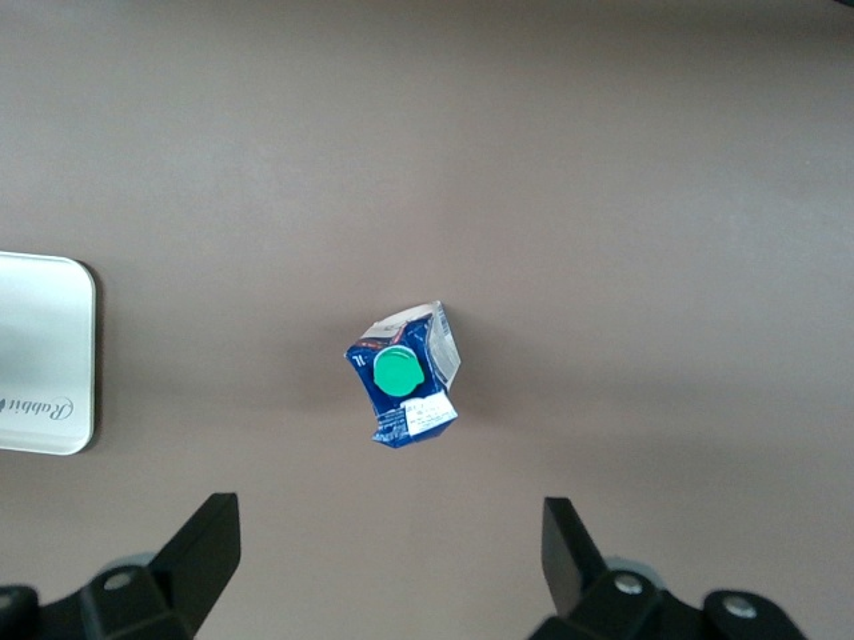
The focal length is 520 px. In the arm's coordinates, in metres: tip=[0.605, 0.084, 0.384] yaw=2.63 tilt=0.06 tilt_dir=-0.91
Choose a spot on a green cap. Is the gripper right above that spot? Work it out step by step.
Green cap: at (398, 374)
Where the gripper would land: (428, 385)
Error right in the image ~ -0.020 m
Error up in the image ~ 0.008 m
Image right, in the arm's axes = (cos(yaw), sin(yaw)) = (cos(2.63), sin(2.63)) = (-0.872, 0.490)
Image up, in the arm's axes = (-sin(yaw), cos(yaw)) = (-0.490, -0.872)
Move = error right * image right + error up * image up = -0.020 * (-0.872, 0.490) + 0.008 * (-0.490, -0.872) = (0.014, -0.017) m
New position = tip + move = (0.605, 0.084) + (0.014, -0.017) = (0.619, 0.067) m
Length of the move = sqrt(0.014**2 + (-0.017)**2) = 0.022 m
Lined up (within 0.02 m)? 0.022 >= 0.02, so no
